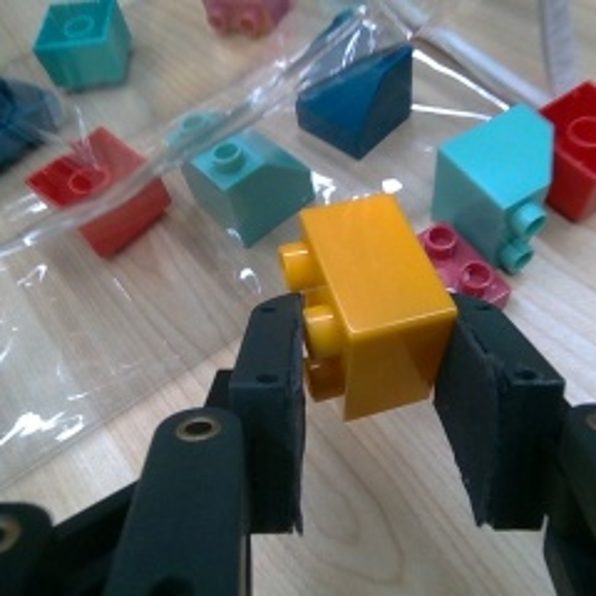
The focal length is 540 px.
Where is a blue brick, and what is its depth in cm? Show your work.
Position in the image: (83, 48)
Edges: (36, 49), (130, 42)
Apparent span = sqrt((130 - 36)**2 + (49 - 42)**2) = 94 px
True span ~ 3.9 cm
Distance = focal length * true span / apparent span = 540 * 3.9 / 94 = 22.4 cm
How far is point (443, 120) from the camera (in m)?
0.20
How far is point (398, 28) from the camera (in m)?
0.19
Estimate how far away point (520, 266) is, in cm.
16.2
